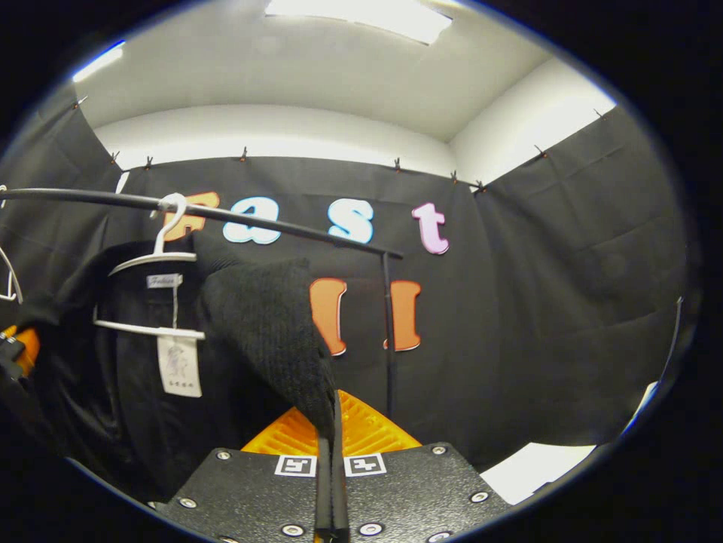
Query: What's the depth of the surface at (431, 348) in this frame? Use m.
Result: 0.887 m or so.
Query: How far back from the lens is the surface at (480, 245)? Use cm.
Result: Roughly 111.4 cm.
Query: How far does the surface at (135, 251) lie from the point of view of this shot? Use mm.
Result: It's about 206 mm away.
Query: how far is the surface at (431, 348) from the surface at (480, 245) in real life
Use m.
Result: approx 0.629 m
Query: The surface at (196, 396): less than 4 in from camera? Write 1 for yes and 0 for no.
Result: 0
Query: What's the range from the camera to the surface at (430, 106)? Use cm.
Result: 145.5 cm, roughly.
